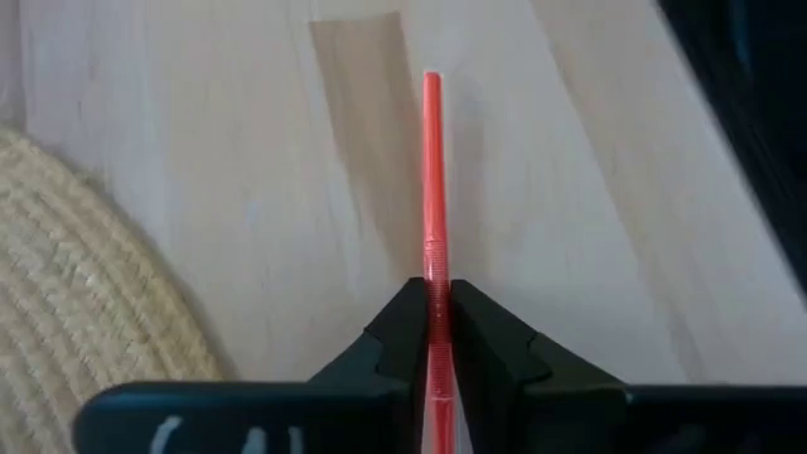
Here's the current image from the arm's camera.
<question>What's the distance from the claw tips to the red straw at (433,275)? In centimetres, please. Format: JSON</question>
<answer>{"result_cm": 1.1}</answer>
